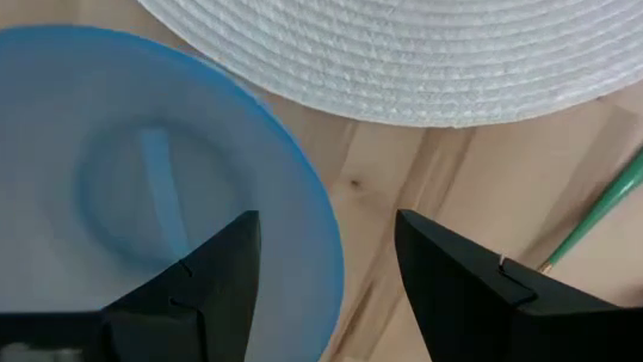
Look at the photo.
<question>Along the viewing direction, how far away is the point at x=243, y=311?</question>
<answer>0.085 meters</answer>
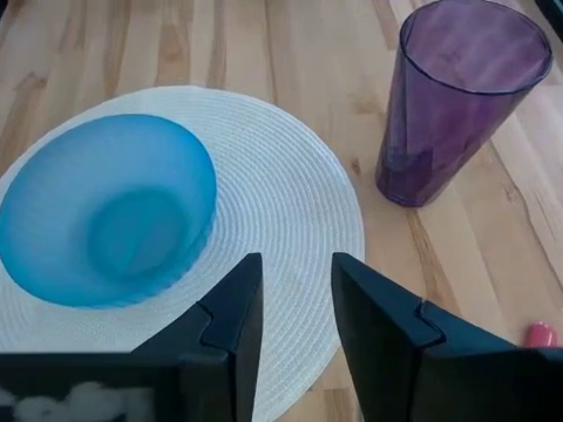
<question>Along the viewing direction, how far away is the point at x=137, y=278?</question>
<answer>0.328 meters</answer>
